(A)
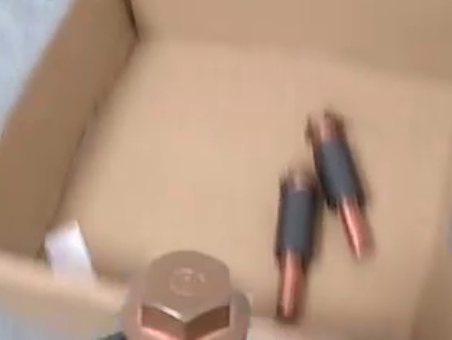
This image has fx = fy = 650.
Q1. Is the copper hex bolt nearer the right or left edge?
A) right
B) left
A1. A

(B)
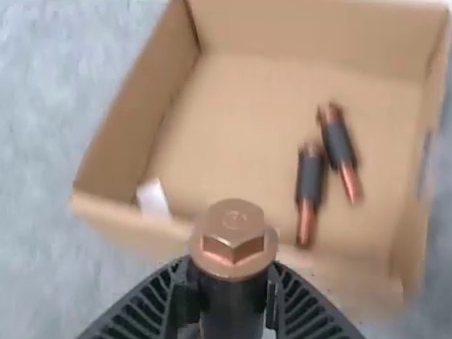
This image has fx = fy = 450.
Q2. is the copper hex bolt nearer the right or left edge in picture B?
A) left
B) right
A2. B

